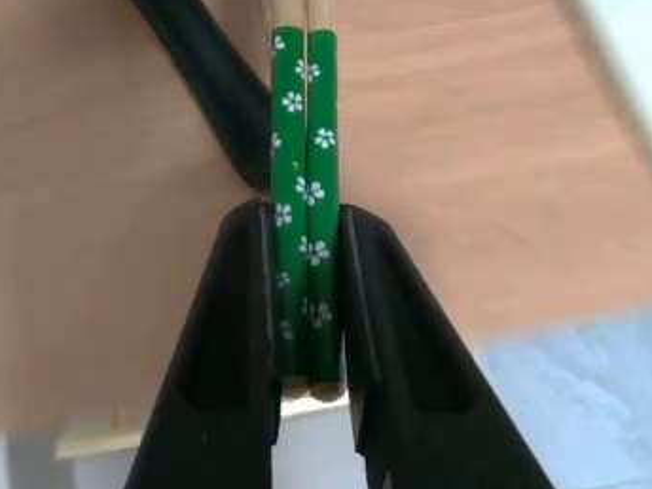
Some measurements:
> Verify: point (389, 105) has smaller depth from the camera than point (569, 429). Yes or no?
Yes
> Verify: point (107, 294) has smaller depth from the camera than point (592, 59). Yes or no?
Yes
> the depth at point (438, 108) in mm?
189 mm
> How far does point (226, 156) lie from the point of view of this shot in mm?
176 mm
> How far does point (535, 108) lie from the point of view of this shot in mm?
189 mm
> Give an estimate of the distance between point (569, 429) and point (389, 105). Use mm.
802 mm
